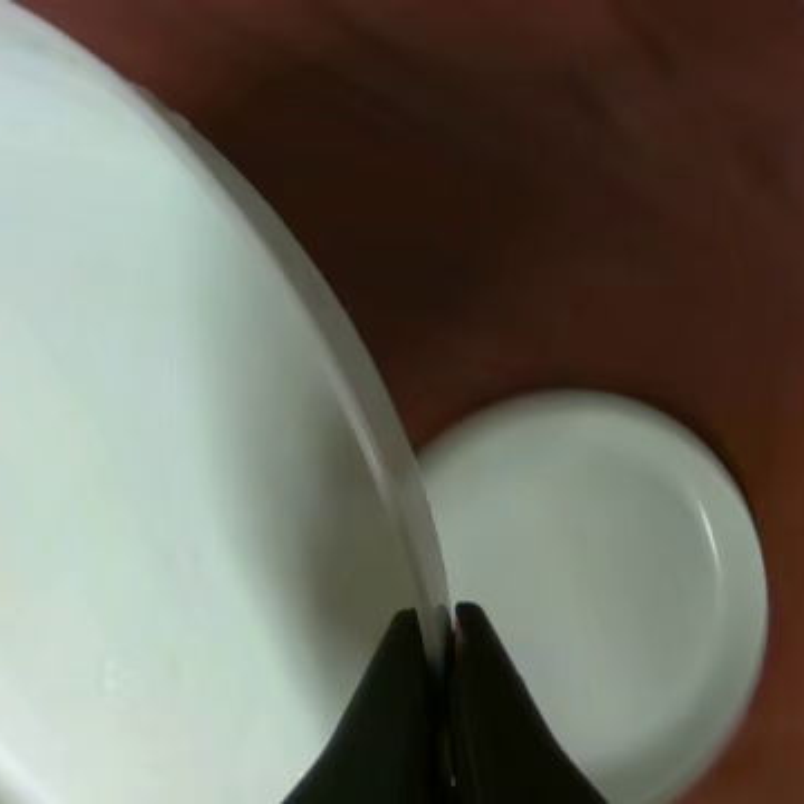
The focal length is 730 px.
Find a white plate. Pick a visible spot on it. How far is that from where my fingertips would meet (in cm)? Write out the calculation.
Where the fingertips would meet: at (418, 665), depth: about 9.5 cm
White plate: at (588, 503), depth: about 31.7 cm
Forward = object depth - fingertip depth = 31.7 - 9.5 = 22.2 cm
Right of the fingertips: about 7.4 cm
Down from the fingertips: about 1.1 cm
Total distance = sqrt(forward^2 + right^2 + down^2) = sqrt(22.2^2 + 7.4^2 + 1.1^2) = 23.4 cm
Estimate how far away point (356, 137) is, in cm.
30.2
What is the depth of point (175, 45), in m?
0.29
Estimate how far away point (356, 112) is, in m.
0.30
